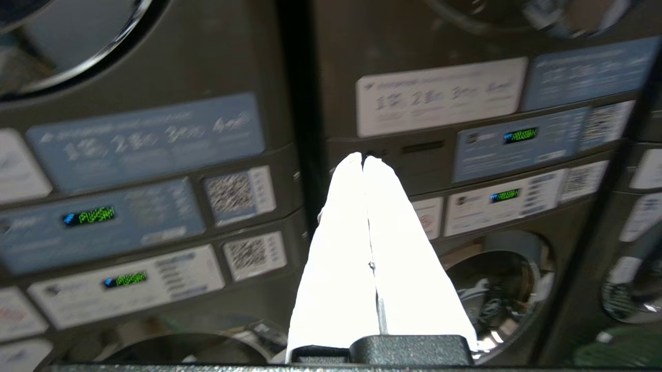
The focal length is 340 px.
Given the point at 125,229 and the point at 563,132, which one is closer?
the point at 125,229

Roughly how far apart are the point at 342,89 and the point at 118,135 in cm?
31.4

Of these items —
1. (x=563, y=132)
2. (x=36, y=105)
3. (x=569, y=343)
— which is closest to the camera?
(x=36, y=105)

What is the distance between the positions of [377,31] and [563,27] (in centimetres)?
31.8

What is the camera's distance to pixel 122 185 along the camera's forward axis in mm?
479

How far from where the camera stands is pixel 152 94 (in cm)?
43.3

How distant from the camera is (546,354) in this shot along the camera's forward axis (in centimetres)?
117.3

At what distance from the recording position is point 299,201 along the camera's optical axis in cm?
61.7

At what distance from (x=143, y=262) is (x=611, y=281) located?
1204 millimetres

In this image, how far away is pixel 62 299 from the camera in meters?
0.549

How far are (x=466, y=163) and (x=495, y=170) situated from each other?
0.075m

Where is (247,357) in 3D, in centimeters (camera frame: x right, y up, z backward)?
(-19.2, -38.0, -76.4)

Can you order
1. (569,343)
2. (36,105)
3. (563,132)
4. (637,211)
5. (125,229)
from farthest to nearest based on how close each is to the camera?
(569,343) → (637,211) → (563,132) → (125,229) → (36,105)

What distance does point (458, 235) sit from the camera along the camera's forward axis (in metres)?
0.721

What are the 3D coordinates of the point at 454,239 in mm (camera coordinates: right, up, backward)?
(259, -107, -725)

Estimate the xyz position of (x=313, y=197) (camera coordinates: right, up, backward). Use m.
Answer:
(-0.038, -0.014, -0.653)

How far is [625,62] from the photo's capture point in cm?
61.4

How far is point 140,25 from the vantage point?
394mm

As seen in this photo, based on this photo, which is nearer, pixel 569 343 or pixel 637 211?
pixel 637 211

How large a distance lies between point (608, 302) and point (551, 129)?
0.747 m

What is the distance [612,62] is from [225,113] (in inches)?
26.50

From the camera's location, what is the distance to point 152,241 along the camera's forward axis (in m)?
0.538
